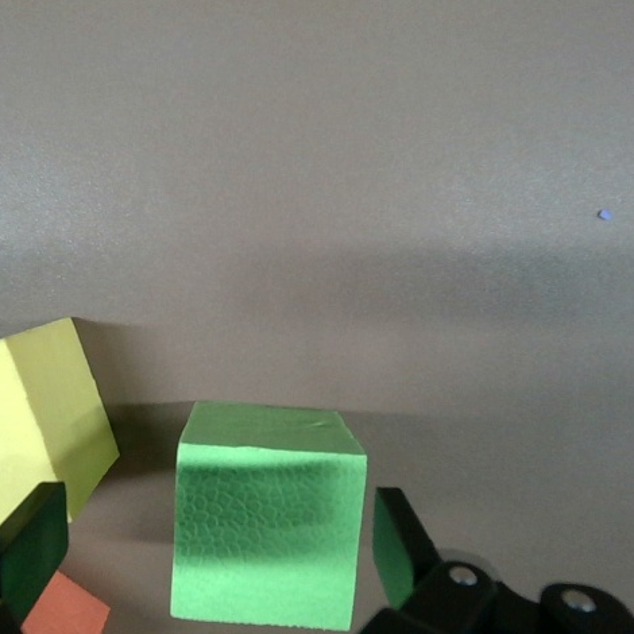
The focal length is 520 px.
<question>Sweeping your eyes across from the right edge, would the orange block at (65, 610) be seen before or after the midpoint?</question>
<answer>After</answer>
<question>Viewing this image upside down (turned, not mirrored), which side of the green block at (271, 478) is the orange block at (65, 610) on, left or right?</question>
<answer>Right</answer>
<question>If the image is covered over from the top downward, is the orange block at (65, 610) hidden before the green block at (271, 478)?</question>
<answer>No</answer>
